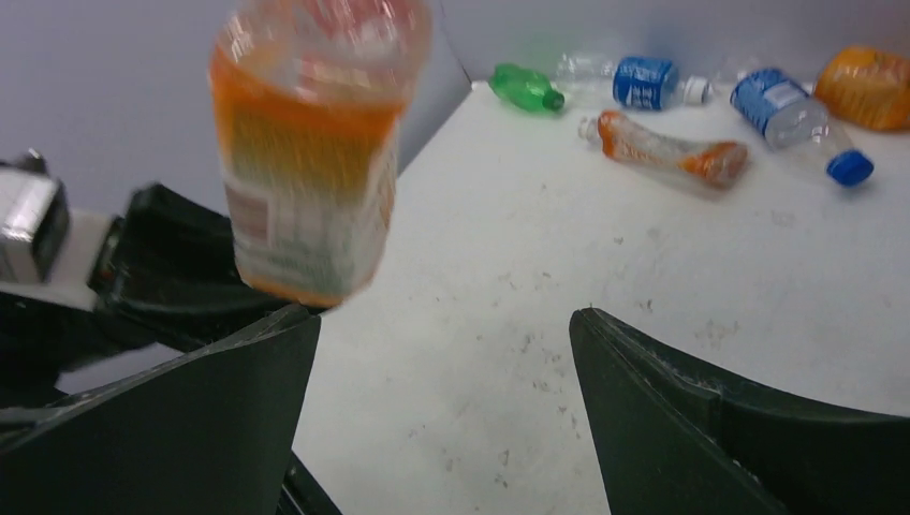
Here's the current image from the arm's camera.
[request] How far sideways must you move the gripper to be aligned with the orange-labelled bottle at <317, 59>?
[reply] 41 mm to the left
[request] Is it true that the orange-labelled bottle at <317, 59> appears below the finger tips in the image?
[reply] No
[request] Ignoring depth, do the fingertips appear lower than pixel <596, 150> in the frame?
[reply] Yes
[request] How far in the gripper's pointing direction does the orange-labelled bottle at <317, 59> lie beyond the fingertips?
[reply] About 66 mm
